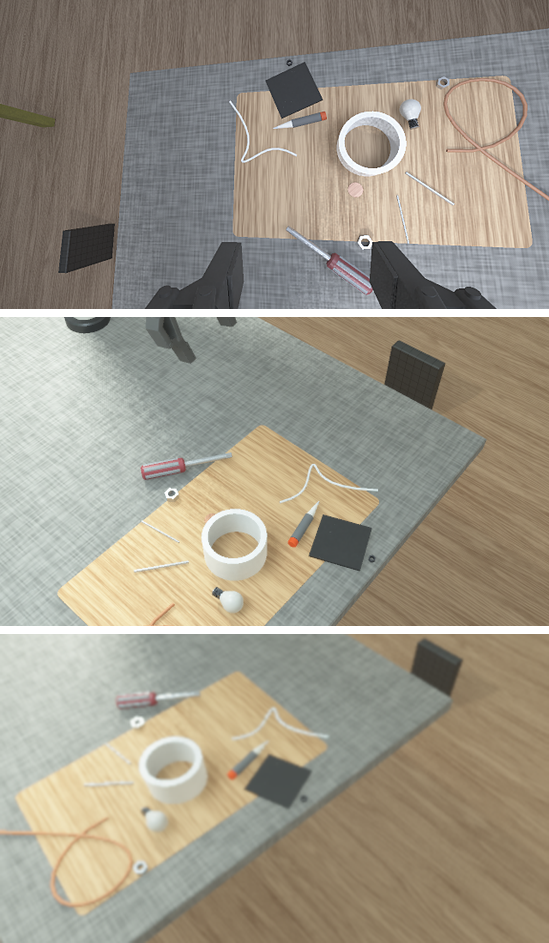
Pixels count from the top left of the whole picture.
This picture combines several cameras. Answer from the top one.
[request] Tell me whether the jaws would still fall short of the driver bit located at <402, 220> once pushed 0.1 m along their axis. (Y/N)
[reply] Y
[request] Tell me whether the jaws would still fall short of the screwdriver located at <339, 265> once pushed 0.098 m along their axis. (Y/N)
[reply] Y
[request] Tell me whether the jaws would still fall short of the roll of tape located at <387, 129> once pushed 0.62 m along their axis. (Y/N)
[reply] N
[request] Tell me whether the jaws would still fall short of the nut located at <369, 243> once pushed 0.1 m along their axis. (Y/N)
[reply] Y
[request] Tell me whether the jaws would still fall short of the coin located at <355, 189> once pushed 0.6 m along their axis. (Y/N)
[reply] N
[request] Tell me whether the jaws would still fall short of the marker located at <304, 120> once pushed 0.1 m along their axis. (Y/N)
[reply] Y
